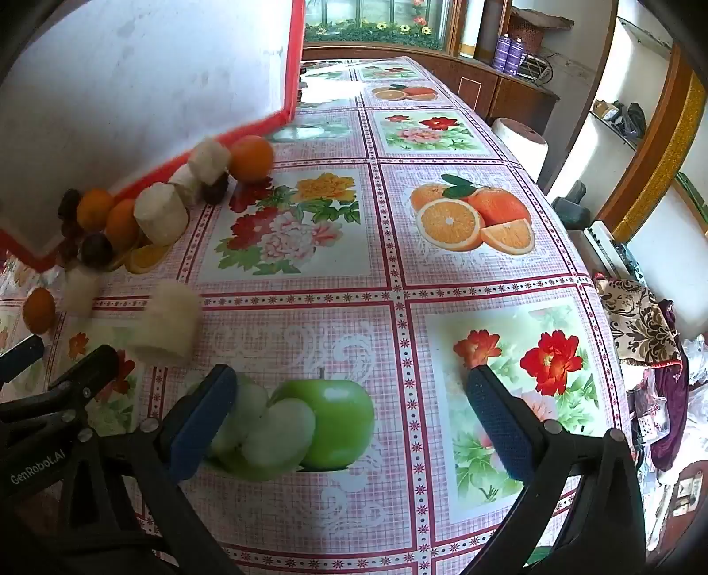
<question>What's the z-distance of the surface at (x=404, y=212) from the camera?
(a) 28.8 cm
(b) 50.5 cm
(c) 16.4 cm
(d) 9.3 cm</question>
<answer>c</answer>
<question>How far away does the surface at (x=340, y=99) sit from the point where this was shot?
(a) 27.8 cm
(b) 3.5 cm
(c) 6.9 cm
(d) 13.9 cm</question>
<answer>a</answer>
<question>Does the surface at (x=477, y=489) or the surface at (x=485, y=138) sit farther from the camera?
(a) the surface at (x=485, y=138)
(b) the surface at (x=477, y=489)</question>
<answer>a</answer>
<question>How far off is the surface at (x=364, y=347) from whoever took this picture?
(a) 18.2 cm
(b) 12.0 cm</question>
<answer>b</answer>
